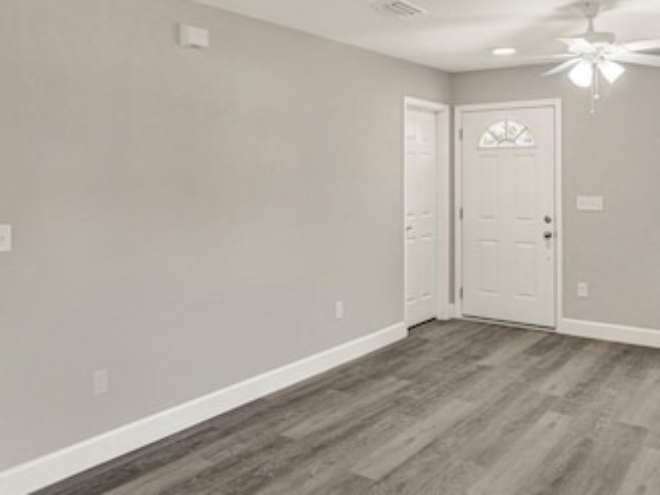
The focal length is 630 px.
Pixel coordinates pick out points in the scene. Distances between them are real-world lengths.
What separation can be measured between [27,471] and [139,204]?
140 centimetres

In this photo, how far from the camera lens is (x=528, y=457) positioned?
3431 mm

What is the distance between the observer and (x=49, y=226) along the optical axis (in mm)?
3042

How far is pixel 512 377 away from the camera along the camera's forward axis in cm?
472

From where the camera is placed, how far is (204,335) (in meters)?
3.89

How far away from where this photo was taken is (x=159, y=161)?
352 cm

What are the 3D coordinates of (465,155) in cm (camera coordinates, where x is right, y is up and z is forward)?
(137, 94, 634)

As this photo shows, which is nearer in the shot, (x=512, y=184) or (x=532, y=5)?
(x=532, y=5)

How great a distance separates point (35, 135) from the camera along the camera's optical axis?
2942 millimetres

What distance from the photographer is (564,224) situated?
5821 millimetres

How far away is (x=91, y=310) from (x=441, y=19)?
2831 mm

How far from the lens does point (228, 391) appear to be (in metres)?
4.05

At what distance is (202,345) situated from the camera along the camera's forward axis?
388 cm

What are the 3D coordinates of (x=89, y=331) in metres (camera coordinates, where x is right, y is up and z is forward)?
(-1.23, -0.42, 3.26)

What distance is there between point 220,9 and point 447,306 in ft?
12.7

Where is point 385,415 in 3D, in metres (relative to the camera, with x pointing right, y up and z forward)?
(0.34, -1.03, 4.00)

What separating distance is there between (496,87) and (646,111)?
1368 mm

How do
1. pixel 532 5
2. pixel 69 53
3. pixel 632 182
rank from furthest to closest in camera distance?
pixel 632 182 > pixel 532 5 > pixel 69 53

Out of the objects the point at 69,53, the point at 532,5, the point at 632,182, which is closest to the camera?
the point at 69,53

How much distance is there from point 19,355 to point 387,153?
3387mm

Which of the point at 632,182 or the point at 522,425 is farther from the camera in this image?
the point at 632,182

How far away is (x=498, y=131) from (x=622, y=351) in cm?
227

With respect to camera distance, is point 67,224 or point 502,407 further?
point 502,407
